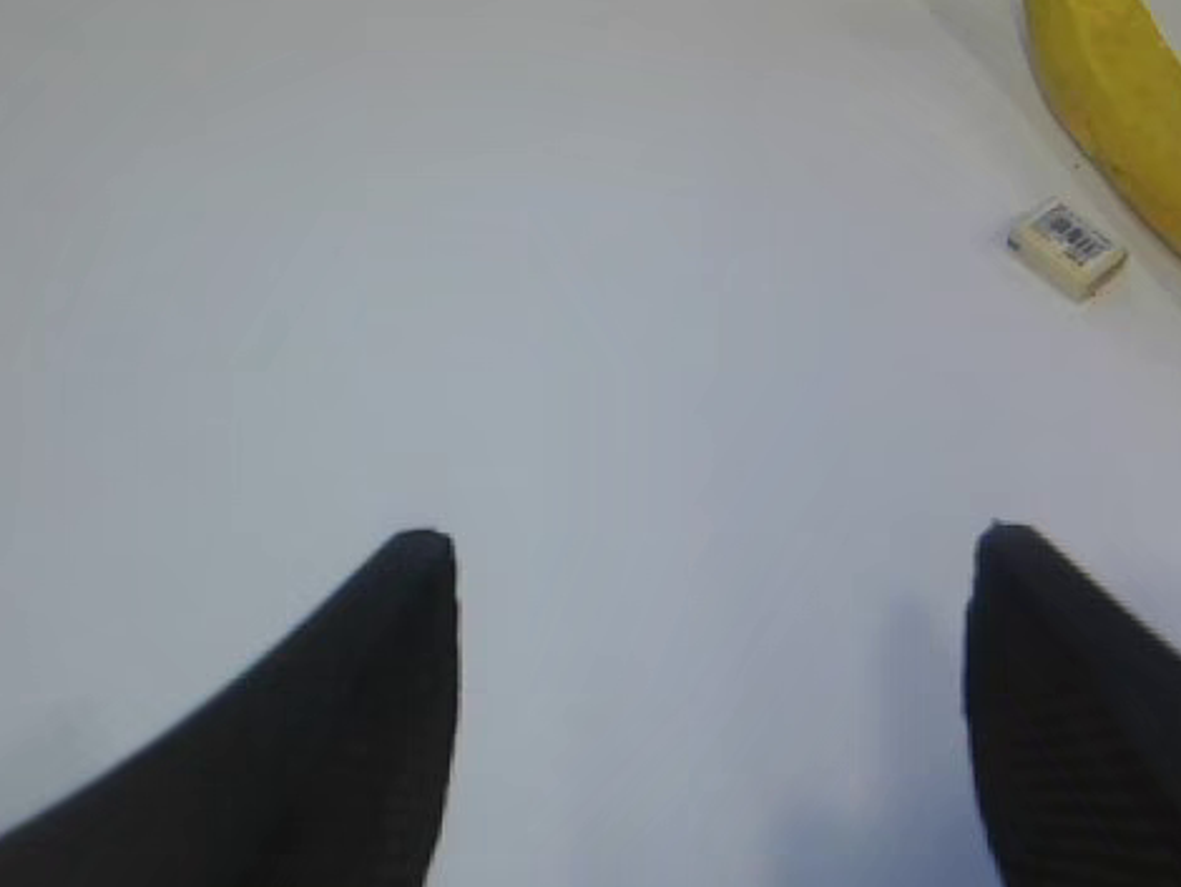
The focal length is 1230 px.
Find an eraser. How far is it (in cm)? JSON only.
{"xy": [1054, 237], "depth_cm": 40.8}
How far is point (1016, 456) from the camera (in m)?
0.376
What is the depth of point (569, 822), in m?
0.318
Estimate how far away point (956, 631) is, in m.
0.345
